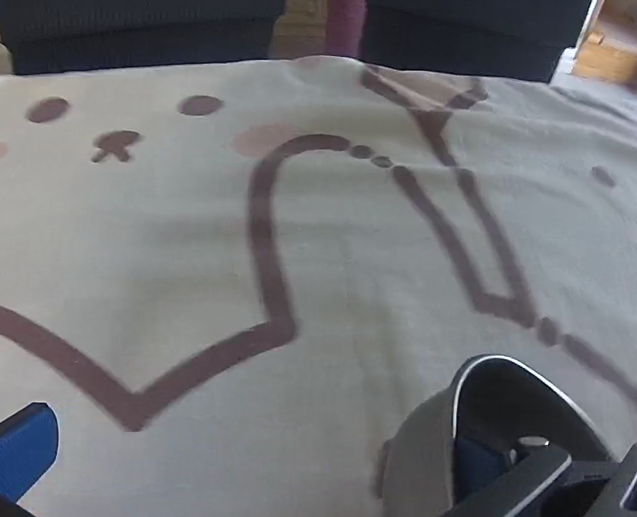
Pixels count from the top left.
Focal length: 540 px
(1) Does the point at [4, 193] lie farther from the camera than the point at [140, 387]?
Solution: yes
(2) What's the distance to the point at [397, 267] from the camera position? Reply in plain English.
Solution: The point at [397, 267] sits about 24.0 cm away.
(3) Give me the depth of the point at [553, 27]. Reply in plain English.
Solution: 80.4 cm from the camera.
